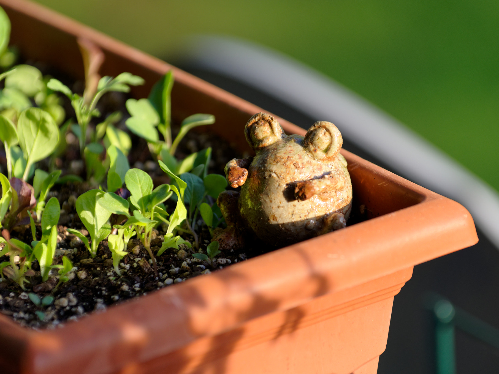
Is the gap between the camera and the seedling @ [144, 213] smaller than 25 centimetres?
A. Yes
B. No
B
